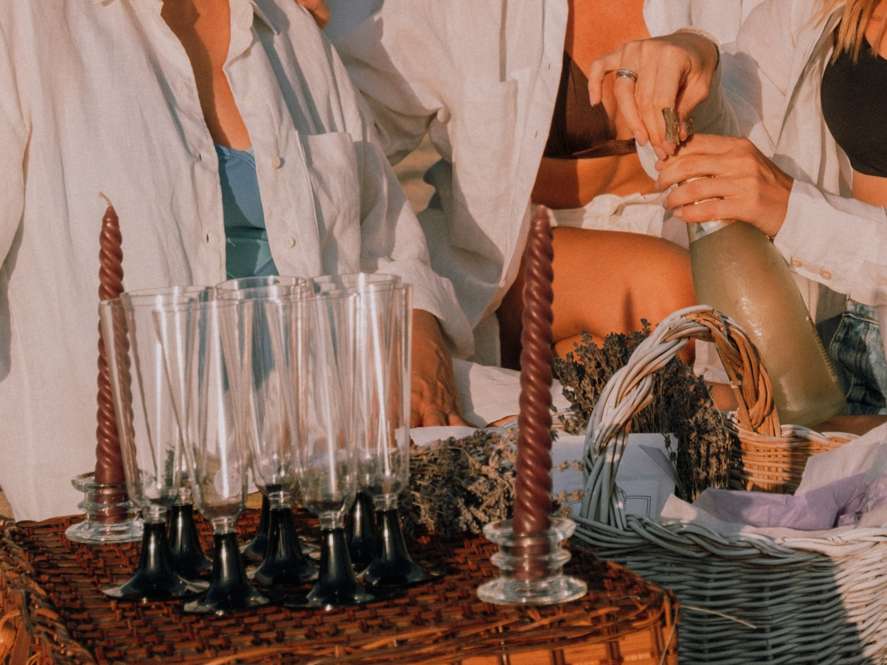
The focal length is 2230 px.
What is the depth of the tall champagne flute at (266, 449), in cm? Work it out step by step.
Edges: (263, 278), (266, 589)
True size ≈ 21.0 cm
Size in the image = sqrt((266 - 263)^2 + (589 - 278)^2) = 311 px
Distance from the camera = focal length * true size / size in the image = 2230 * 21.0 / 311 = 150.6 cm
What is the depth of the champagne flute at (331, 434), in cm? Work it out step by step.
Edges: (317, 294), (337, 607)
True size ≈ 19.7 cm
Size in the image = sqrt((337 - 317)^2 + (607 - 294)^2) = 314 px
Distance from the camera = focal length * true size / size in the image = 2230 * 19.7 / 314 = 139.9 cm
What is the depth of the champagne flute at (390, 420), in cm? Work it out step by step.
Edges: (378, 286), (394, 590)
True size ≈ 19.8 cm
Size in the image = sqrt((394 - 378)^2 + (590 - 286)^2) = 304 px
Distance from the camera = focal length * true size / size in the image = 2230 * 19.8 / 304 = 145.2 cm
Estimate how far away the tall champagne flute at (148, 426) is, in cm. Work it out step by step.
Edges: (148, 292), (148, 600)
True size ≈ 19.6 cm
Size in the image = 600 - 292 = 308 px
Distance from the camera = focal length * true size / size in the image = 2230 * 19.6 / 308 = 141.9 cm
